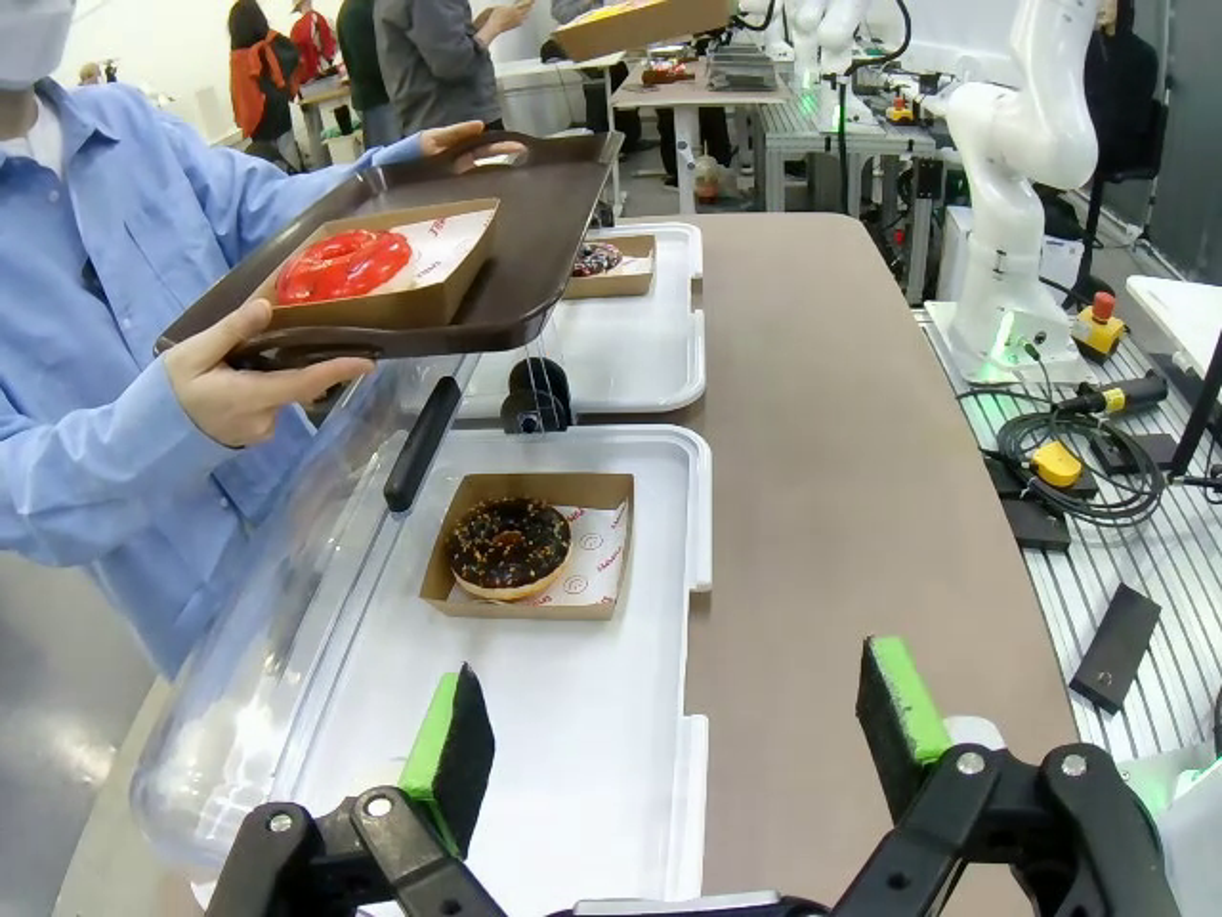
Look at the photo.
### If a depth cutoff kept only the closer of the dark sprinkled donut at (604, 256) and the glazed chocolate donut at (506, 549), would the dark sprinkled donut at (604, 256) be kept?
No

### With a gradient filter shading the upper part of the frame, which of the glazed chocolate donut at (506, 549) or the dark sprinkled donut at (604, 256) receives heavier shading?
The dark sprinkled donut

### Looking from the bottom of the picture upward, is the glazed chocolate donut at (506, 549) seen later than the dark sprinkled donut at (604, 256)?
No

